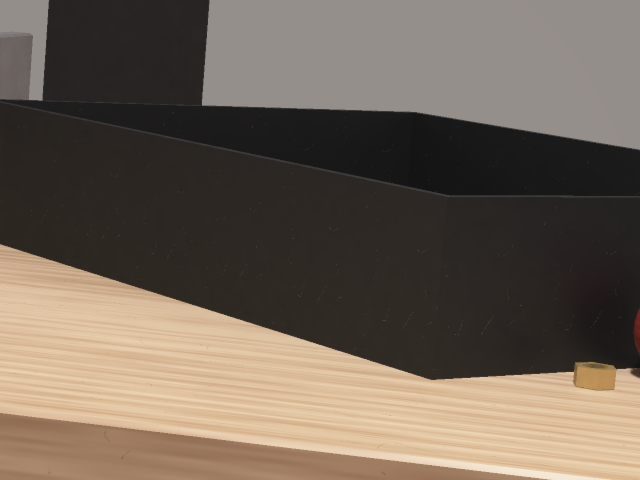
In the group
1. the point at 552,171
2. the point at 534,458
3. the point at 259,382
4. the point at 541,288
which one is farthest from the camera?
the point at 552,171

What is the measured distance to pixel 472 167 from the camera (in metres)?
1.366

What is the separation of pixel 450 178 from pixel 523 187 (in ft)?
0.219

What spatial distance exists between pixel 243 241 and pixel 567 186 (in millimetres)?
315

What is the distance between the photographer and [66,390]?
0.850m

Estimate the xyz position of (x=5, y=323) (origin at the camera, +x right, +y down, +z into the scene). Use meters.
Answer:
(-0.135, 0.036, 0.983)

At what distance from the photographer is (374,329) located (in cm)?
96.2

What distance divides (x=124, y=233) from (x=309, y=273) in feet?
0.508

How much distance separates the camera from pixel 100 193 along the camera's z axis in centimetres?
114.0

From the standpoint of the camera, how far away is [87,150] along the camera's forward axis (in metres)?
1.150

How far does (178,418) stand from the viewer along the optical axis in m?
0.817

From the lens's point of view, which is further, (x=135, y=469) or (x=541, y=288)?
(x=541, y=288)

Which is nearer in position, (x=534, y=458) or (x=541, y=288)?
(x=534, y=458)

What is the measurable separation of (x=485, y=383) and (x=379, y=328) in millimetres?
54

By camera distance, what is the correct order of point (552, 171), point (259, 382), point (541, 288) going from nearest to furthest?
point (259, 382)
point (541, 288)
point (552, 171)

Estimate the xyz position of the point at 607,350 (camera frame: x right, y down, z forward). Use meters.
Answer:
(0.124, 0.048, 0.987)

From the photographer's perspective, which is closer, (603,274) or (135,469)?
(135,469)

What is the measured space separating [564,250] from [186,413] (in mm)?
212

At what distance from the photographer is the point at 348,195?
97.5 centimetres

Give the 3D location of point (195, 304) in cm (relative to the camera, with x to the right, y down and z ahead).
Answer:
(-5.8, 3.0, 107.2)

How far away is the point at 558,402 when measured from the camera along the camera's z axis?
2.970ft

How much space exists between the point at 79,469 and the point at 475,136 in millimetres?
601

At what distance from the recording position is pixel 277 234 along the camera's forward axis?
1018 millimetres
